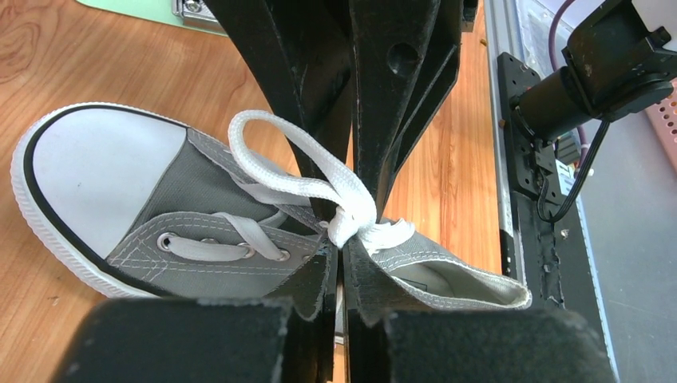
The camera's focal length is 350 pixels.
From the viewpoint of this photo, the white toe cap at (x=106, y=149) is 14.5 cm away.
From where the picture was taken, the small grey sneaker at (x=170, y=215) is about 14.5 cm away.
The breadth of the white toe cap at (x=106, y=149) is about 4.8 cm.
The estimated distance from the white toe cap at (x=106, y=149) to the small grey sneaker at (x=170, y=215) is 3.9 cm.
